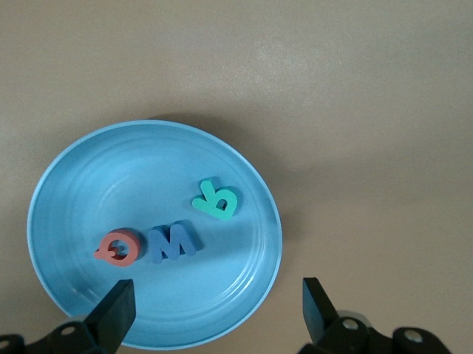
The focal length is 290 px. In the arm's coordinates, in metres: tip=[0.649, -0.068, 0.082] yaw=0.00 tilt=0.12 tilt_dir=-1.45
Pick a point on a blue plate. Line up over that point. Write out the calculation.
Blue plate: pixel (131, 175)
Where the gripper would land: (222, 224)
Gap right in the image ~ -0.073 m
Gap up in the image ~ 0.045 m
Image right, in the arm's axes = (cos(yaw), sin(yaw)) = (cos(0.00), sin(0.00)) = (1.000, 0.000)
Image up, in the arm's axes = (-sin(yaw), cos(yaw)) = (0.000, 1.000)
Move = gap right * image right + gap up * image up = -0.073 * (1.000, 0.000) + 0.045 * (0.000, 1.000) = (-0.073, 0.045) m
New position = tip + move = (0.649, -0.068) + (-0.073, 0.045) = (0.576, -0.023) m
Length of the move = sqrt((-0.073)**2 + 0.045**2) = 0.086 m
Already lined up (within 0.02 m)? 0.086 >= 0.02, so no
